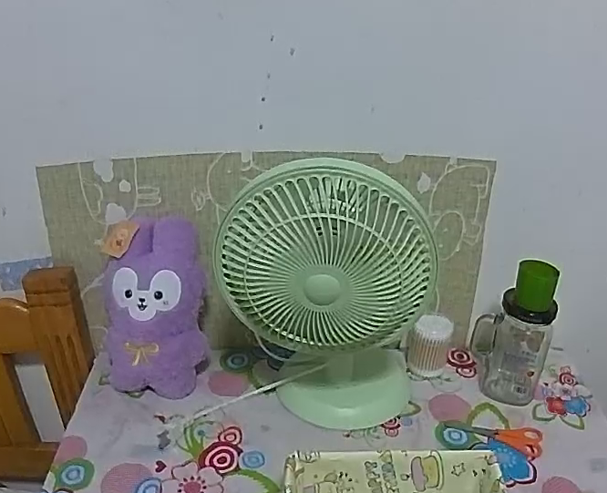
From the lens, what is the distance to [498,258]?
2.495ft

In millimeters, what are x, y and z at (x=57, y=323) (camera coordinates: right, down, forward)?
(-336, 96, 711)

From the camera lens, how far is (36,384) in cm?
78.7

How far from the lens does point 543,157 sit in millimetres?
700

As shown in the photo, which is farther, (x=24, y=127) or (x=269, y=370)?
(x=269, y=370)

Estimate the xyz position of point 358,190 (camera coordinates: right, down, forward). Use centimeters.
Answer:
(4.8, -4.9, 48.7)

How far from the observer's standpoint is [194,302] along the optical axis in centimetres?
68.1

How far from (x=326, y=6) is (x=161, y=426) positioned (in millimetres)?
537

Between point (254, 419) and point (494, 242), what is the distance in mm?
403

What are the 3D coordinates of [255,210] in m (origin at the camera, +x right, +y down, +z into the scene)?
(-0.043, -0.033, 0.508)

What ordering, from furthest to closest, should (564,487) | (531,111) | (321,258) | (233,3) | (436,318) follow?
(436,318)
(531,111)
(233,3)
(564,487)
(321,258)

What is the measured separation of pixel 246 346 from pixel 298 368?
0.11 m

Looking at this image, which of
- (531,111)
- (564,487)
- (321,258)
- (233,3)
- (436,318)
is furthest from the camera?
(436,318)

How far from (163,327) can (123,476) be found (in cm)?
18.6

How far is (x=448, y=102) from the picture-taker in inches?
26.37

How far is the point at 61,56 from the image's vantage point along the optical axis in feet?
2.01

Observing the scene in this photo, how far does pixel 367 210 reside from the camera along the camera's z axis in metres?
0.49

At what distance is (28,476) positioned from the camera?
2.671 feet

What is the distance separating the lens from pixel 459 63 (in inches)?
25.53

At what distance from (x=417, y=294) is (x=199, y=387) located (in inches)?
13.01

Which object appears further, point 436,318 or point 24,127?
point 436,318

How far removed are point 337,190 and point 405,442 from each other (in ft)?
1.03

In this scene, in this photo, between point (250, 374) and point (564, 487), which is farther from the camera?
point (250, 374)
